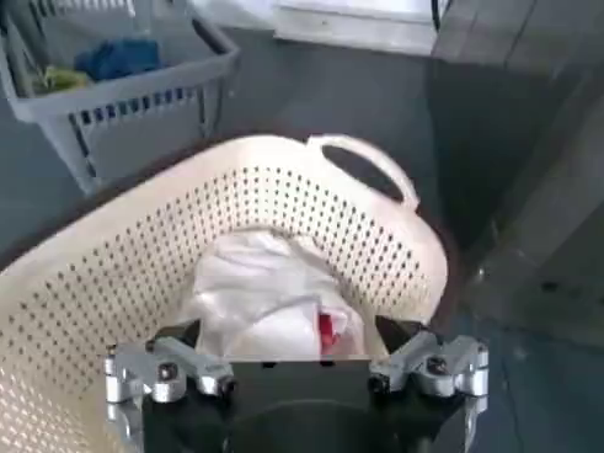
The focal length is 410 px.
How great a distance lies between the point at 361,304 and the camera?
1.828ft

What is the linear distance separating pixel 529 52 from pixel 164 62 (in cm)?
78.8

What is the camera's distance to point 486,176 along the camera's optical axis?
614 millimetres

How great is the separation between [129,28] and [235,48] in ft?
1.810

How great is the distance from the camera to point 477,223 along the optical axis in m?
0.620

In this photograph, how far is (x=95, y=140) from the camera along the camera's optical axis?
588mm

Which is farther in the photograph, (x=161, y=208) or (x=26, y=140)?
(x=26, y=140)

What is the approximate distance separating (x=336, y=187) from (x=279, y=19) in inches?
43.14

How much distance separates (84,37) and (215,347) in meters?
0.896

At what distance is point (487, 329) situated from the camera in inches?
25.06

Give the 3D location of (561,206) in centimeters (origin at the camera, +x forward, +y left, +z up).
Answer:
(46.8, -28.4, 2.2)

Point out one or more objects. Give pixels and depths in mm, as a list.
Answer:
- cream laundry basket (63, 283): 399 mm

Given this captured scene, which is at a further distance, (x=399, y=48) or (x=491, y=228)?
(x=399, y=48)

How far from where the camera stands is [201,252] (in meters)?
0.553

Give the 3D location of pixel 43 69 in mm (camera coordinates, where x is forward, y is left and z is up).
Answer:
(847, 570, 346)

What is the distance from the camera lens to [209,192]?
51.3 cm

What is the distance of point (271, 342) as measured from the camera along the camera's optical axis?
0.467 metres
